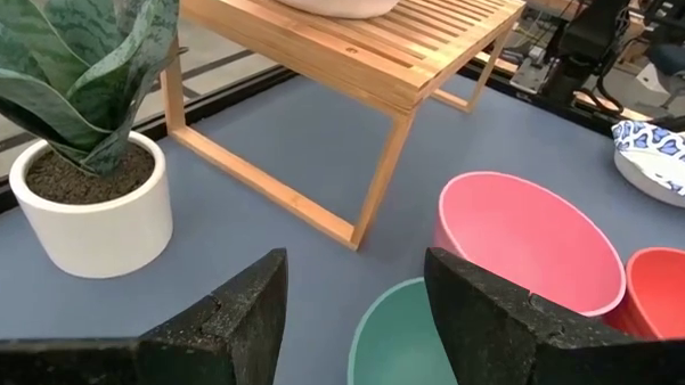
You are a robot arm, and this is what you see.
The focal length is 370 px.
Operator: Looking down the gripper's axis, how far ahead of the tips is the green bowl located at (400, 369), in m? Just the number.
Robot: 0.106
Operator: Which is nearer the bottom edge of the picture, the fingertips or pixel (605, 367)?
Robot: pixel (605, 367)
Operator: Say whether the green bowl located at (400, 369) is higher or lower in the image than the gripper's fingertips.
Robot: lower
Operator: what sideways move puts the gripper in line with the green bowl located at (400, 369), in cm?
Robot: right: 4.3
